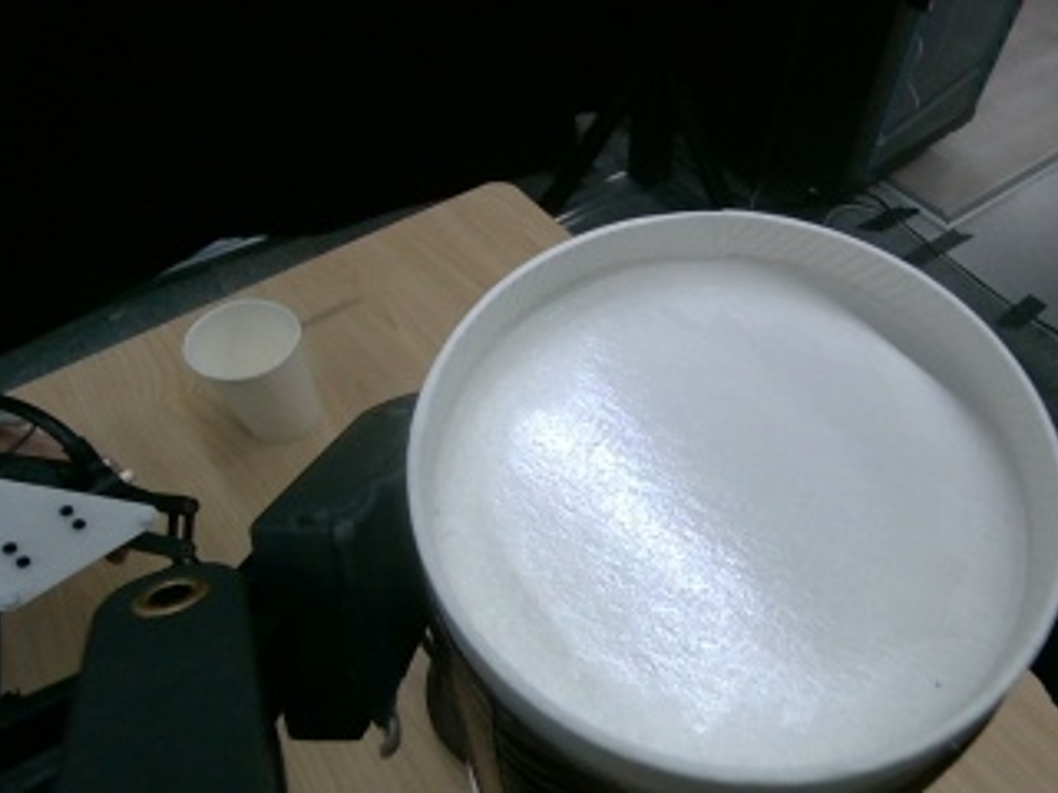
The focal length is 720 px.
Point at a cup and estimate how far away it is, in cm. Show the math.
Pixel: (246, 351)
Edges: (215, 309), (315, 423)
Size in pixels = sqrt((315 - 215)^2 + (423 - 309)^2) = 152 px
Physical size ≈ 10.6 cm
Depth = focal length * physical size / size in pixels = 720 * 10.6 / 152 = 50.2 cm
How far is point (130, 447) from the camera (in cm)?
53.5
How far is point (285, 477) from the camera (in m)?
0.527
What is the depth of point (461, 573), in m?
0.073
